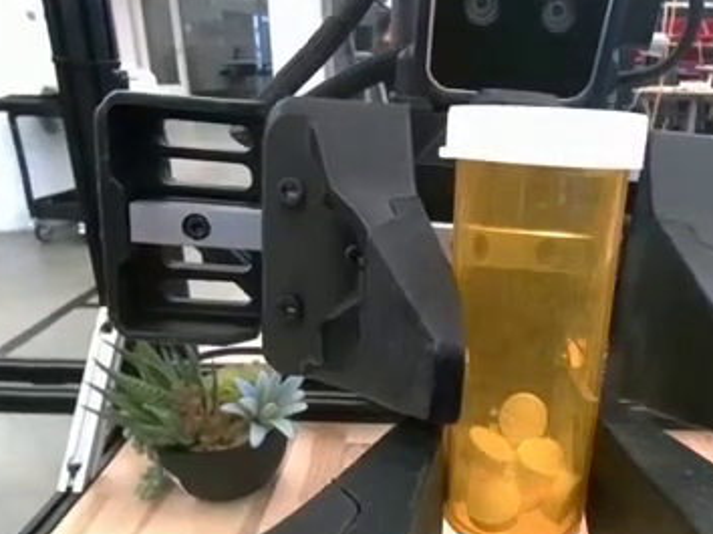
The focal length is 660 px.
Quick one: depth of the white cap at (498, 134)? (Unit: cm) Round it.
8 centimetres.
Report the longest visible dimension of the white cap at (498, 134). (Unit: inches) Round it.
1 inch.
